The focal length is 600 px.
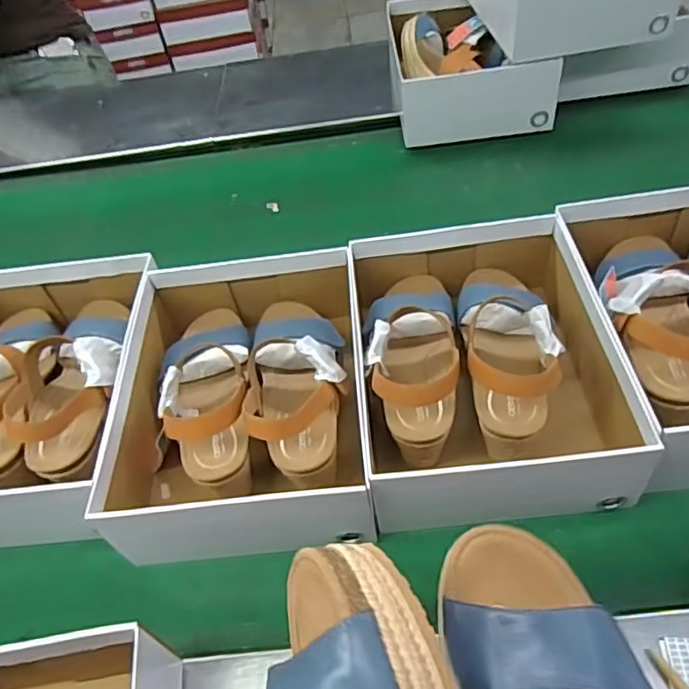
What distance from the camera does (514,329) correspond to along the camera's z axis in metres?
0.644

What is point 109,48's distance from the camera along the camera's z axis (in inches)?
77.83

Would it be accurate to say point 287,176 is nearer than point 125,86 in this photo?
Yes

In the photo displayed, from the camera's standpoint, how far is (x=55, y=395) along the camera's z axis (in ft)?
2.023

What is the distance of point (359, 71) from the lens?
1140 millimetres

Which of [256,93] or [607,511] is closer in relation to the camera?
[607,511]

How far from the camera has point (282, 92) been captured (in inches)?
45.05

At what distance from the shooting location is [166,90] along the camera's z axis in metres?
1.165

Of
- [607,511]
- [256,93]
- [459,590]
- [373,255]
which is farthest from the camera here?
[256,93]

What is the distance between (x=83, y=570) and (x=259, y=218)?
54.5cm

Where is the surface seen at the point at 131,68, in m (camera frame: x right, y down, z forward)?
(-0.732, -0.950, 2.047)

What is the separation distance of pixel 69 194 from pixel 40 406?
22.33 inches

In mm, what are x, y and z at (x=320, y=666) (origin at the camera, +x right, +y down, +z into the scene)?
(-9, 125, 232)

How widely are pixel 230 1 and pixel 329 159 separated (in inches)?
56.13

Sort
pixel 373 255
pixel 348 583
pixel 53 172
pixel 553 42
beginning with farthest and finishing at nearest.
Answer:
pixel 53 172 > pixel 553 42 > pixel 373 255 > pixel 348 583

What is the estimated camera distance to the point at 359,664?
0.228 m

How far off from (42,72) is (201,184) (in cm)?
63.8

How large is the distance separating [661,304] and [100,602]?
64.6 centimetres

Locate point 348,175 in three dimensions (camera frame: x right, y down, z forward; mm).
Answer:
(6, -268, 943)

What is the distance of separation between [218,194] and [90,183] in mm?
251

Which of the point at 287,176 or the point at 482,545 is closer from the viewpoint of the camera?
the point at 482,545

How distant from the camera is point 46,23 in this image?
1.357 m

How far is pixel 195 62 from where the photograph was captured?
6.941 feet
